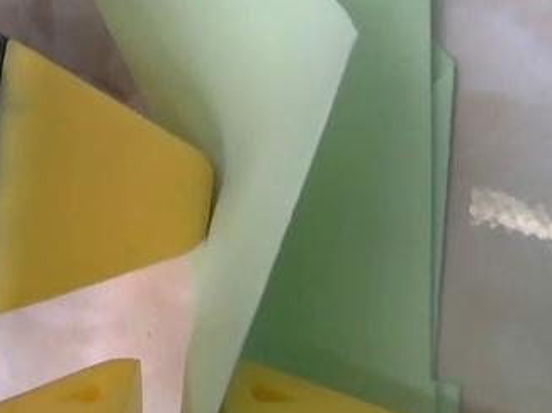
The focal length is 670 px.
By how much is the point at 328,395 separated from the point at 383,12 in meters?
0.051

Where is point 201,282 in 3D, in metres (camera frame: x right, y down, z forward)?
(-0.012, 0.012, 0.108)

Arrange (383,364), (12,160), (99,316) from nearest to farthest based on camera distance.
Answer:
(12,160) < (383,364) < (99,316)

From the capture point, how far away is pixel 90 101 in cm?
7.9

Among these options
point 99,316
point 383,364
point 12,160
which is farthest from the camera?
point 99,316

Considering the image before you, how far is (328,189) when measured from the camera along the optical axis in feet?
0.323

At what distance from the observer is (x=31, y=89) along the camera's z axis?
72mm

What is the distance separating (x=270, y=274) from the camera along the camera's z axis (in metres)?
0.102

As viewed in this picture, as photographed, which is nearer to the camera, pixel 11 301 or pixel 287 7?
pixel 11 301

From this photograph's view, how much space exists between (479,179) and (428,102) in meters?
0.012

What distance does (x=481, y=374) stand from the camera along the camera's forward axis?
8.7 centimetres

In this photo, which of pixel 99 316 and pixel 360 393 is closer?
pixel 360 393

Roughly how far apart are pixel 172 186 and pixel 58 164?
0.82 inches

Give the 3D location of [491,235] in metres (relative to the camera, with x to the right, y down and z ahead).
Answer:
(0.026, 0.003, 0.087)

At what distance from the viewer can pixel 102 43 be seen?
5.22 inches

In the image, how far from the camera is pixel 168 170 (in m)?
0.093

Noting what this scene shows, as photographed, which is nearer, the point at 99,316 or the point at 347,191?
the point at 347,191

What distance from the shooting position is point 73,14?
0.454ft

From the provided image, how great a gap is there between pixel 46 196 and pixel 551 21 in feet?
0.211

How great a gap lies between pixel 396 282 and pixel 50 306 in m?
0.076

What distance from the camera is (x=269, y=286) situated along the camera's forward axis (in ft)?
0.336

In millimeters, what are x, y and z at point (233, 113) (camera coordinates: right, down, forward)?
(-7, -15, 104)

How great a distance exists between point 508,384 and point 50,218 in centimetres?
5.7
